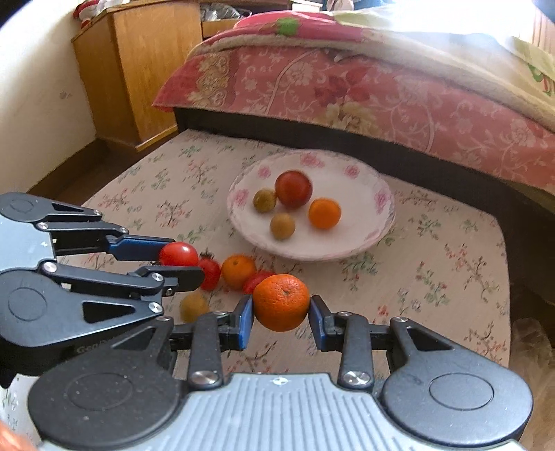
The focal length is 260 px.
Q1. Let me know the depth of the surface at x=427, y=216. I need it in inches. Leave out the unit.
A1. 10.9

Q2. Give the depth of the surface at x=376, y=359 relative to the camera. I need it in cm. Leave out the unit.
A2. 17.5

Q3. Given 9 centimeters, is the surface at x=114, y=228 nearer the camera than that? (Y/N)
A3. N.

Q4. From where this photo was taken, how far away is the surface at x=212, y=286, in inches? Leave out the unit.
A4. 8.8

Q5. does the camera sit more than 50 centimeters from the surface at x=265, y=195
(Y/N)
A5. N.

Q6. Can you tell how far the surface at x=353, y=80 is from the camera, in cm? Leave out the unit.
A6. 28.9

